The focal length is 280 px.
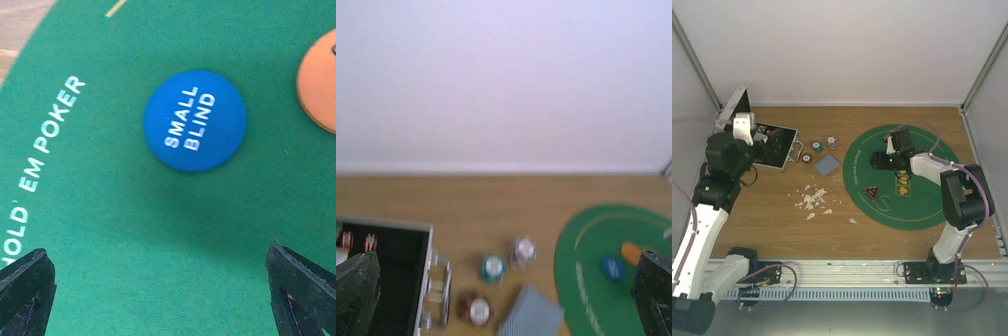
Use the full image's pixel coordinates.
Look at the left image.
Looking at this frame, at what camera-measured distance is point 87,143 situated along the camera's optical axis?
148mm

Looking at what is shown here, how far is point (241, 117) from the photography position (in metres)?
0.126

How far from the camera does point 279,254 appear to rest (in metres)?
0.086

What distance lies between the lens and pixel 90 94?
150 millimetres

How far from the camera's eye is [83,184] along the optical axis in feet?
0.479

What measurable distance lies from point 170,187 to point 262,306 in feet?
0.216

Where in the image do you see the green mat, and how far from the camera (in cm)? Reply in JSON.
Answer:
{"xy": [95, 231], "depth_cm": 14.1}

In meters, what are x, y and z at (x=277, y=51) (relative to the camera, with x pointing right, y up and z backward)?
(0.050, 0.054, -0.127)

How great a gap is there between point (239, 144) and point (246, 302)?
2.75 inches

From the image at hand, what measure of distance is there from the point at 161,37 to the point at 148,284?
0.125 meters

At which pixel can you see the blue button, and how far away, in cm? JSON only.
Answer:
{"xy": [194, 120], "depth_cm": 12.9}

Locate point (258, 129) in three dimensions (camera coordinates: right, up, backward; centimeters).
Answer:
(4.1, 1.7, -12.6)

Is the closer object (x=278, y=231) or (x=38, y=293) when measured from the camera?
(x=38, y=293)

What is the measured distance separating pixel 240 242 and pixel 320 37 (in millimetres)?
98

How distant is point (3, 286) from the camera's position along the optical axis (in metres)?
0.065

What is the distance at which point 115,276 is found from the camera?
136 millimetres

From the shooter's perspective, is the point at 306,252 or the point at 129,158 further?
the point at 129,158

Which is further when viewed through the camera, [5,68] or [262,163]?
[5,68]

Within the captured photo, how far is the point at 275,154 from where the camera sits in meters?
0.123
